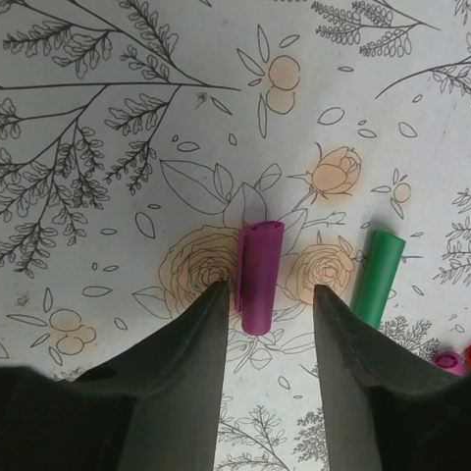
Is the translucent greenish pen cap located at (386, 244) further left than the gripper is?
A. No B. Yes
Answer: A
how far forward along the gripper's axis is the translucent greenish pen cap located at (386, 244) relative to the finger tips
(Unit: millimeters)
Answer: 18 millimeters
